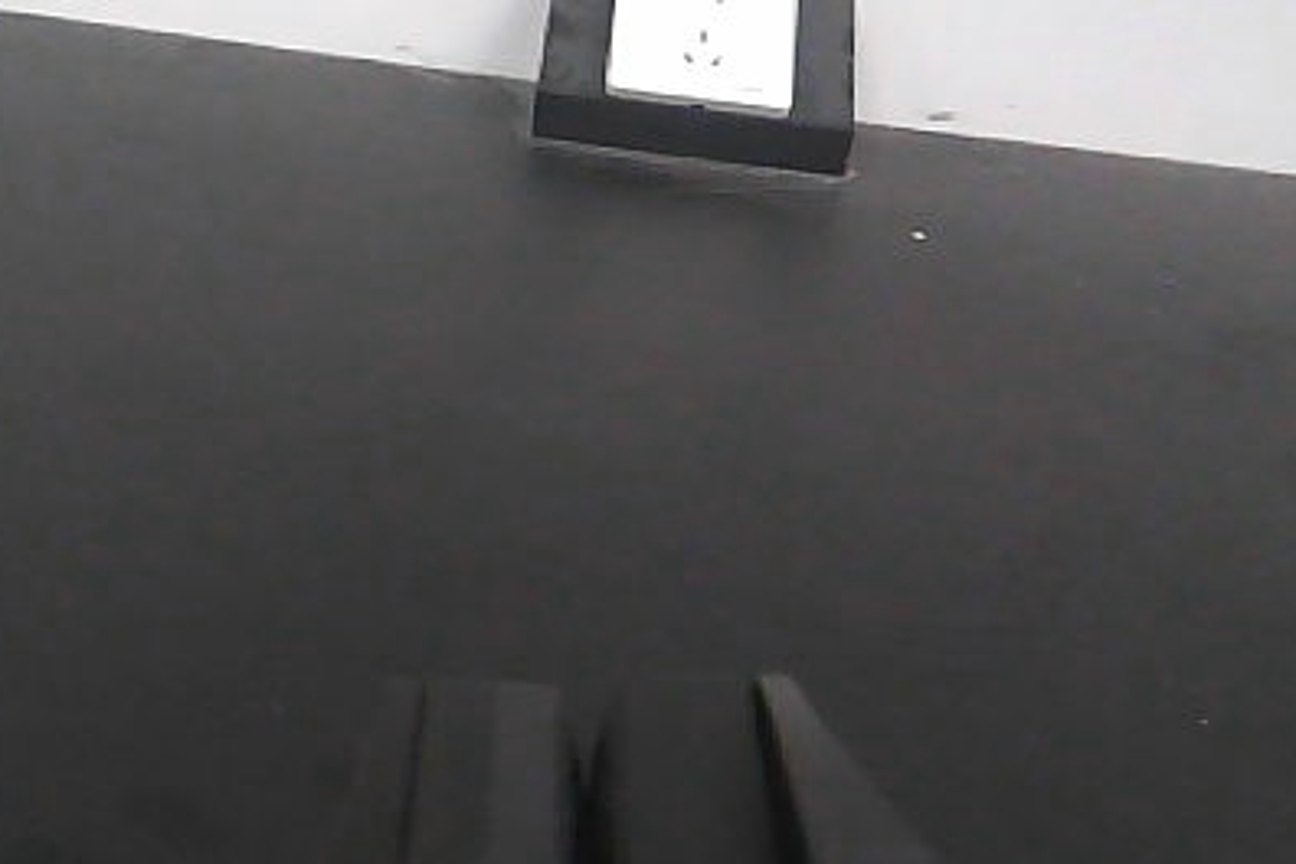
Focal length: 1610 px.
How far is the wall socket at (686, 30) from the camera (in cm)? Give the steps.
Real span ≈ 8.7 cm
Opposite edges: (612, 21), (793, 45)
Apparent span = sqrt((793 - 612)^2 + (45 - 21)^2) = 183 px
Depth = focal length * real span / apparent span = 1610 * 8.7 / 183 = 76.5 cm
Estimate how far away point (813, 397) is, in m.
0.552
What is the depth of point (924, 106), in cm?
84.2
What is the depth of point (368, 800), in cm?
9.9
